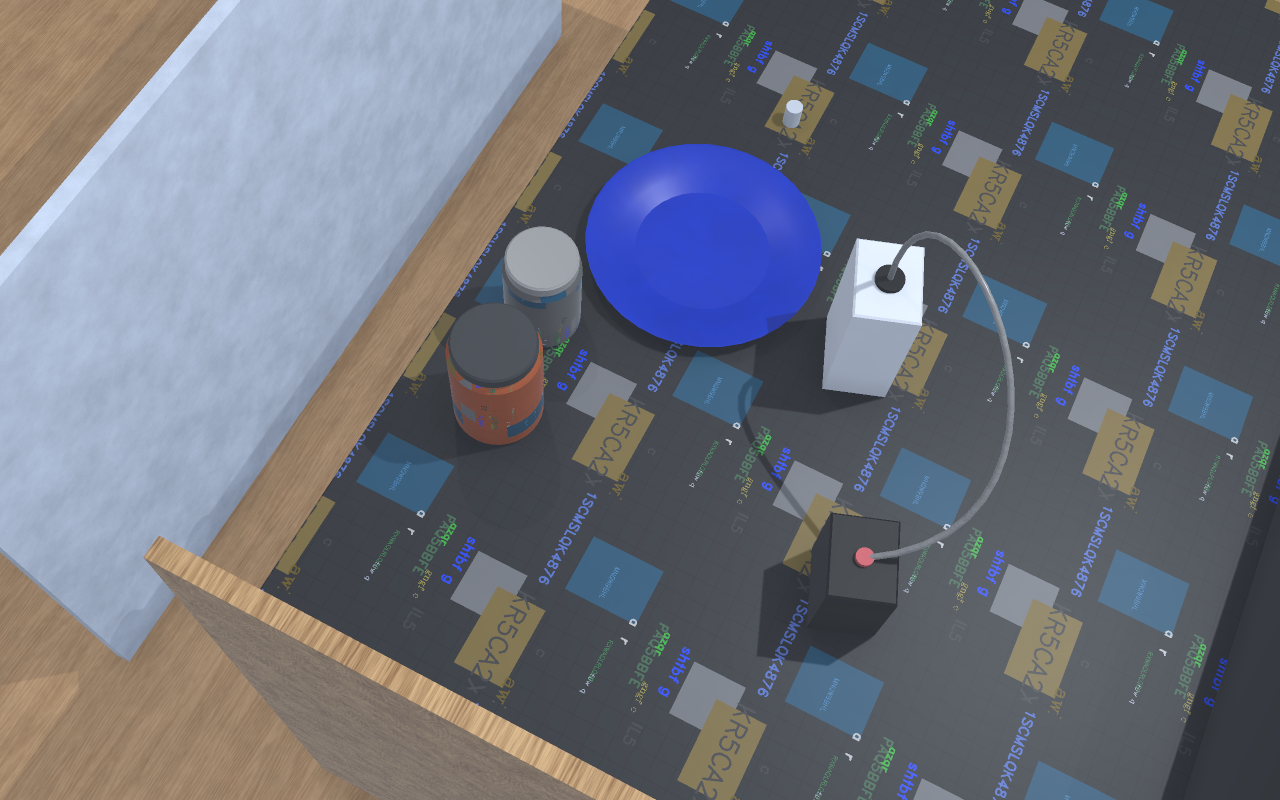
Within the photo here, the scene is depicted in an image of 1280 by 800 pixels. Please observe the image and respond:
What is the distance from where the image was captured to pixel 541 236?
1.314 metres

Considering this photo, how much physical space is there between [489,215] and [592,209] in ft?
2.681

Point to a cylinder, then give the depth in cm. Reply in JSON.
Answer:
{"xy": [792, 113], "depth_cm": 150.9}

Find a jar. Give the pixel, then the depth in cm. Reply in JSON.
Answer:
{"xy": [496, 373], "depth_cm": 122.4}

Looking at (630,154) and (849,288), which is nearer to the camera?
(849,288)

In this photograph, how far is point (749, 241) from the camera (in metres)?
1.461

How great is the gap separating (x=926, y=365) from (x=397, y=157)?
91.0cm

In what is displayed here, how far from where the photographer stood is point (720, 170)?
148.8 cm

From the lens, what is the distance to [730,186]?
4.870 ft

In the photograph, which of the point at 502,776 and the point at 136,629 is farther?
the point at 136,629

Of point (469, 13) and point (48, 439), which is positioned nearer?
point (48, 439)

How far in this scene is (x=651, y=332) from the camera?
4.556 ft

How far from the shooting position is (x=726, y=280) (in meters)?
1.438

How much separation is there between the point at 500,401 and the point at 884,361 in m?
0.376

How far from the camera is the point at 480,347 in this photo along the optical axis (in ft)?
4.050

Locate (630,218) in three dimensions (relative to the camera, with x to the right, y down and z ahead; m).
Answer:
(-0.010, -0.195, 1.460)

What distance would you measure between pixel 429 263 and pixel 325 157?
0.453 m

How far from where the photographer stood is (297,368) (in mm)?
1976

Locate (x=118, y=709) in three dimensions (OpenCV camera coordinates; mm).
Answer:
(-715, 424, 1862)
